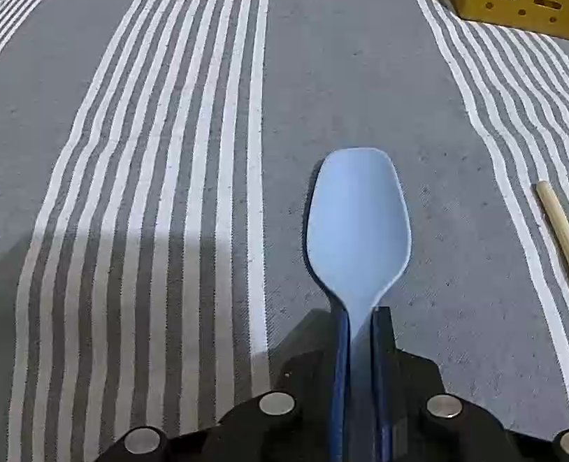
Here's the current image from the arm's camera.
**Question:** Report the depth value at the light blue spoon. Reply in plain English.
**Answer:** The light blue spoon sits 137 millimetres from the camera.

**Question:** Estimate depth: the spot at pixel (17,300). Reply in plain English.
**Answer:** Relative to the camera, the spot at pixel (17,300) sits at a depth of 131 millimetres.

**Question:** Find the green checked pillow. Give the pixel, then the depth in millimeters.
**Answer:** I don't see any green checked pillow in this image.

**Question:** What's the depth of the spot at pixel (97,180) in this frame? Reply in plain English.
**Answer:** The distance from the camera to the spot at pixel (97,180) is 156 millimetres.

